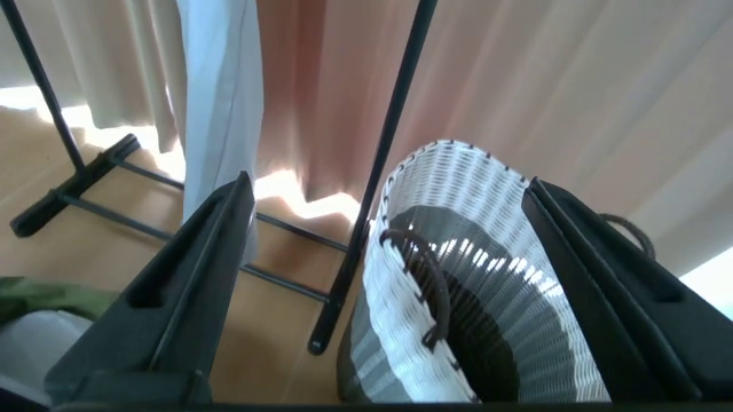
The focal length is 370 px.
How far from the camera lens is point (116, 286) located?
32.43 inches

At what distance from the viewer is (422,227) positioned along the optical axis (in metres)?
0.762

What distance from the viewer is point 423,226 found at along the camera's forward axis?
0.760m

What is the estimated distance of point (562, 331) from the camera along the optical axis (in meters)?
0.591
